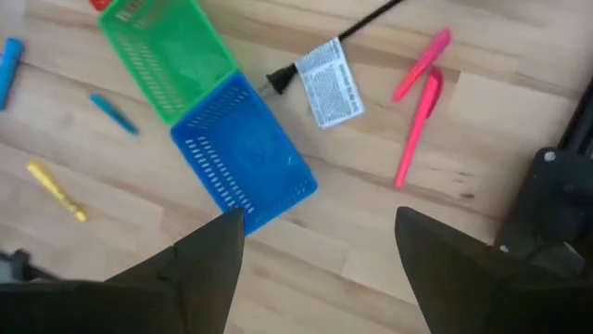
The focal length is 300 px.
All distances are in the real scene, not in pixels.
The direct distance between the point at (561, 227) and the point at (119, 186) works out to 54 centimeters.
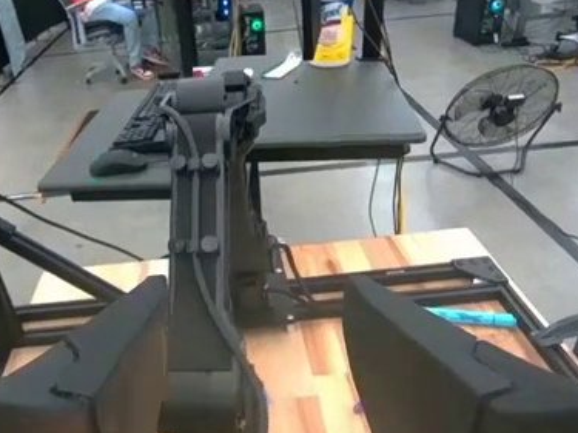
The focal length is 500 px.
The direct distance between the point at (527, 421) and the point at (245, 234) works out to 56 centimeters.
